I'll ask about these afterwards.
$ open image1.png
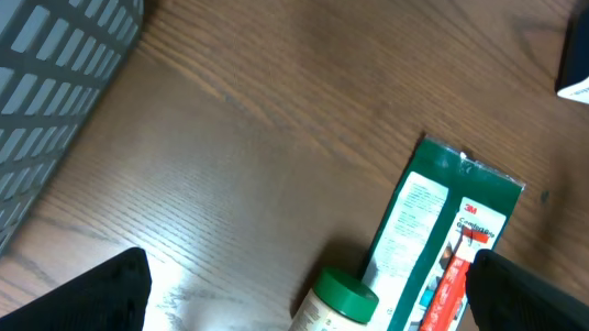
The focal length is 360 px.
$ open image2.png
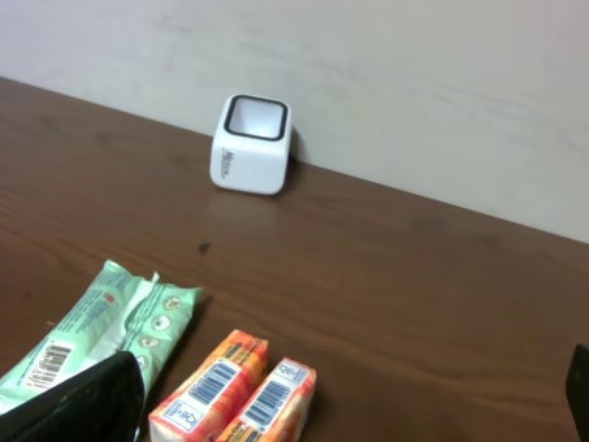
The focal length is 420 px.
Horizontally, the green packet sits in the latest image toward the left.
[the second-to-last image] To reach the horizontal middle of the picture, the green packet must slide left.
